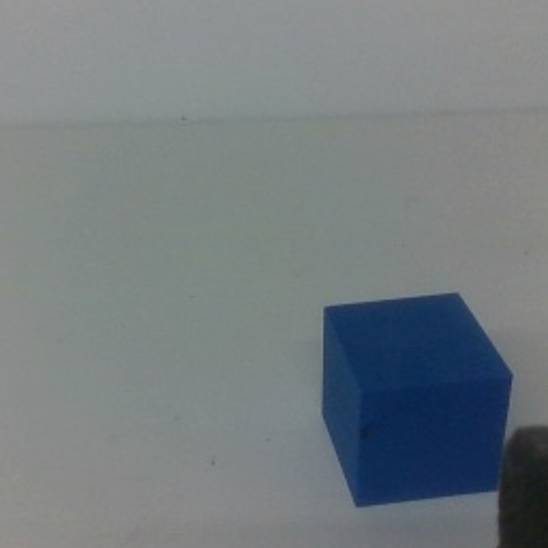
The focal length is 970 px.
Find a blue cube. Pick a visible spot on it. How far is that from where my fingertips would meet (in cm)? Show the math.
Where the fingertips would meet: pixel (242, 497), depth ≈ 11.9 cm
Blue cube: pixel (418, 375), depth ≈ 31.0 cm
Ahead = object depth − fingertip depth = 31.0 − 11.9 = 19.1 cm
Right of the fingertips ≈ 6.2 cm
Down from the fingertips ≈ 0.7 cm
Distance = √(ahead² + right² + down²) = √(19.1² + 6.2² + 0.7²) = 20.1 cm
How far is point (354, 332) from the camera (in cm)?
33.3
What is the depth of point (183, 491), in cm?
34.6
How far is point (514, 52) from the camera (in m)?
0.616
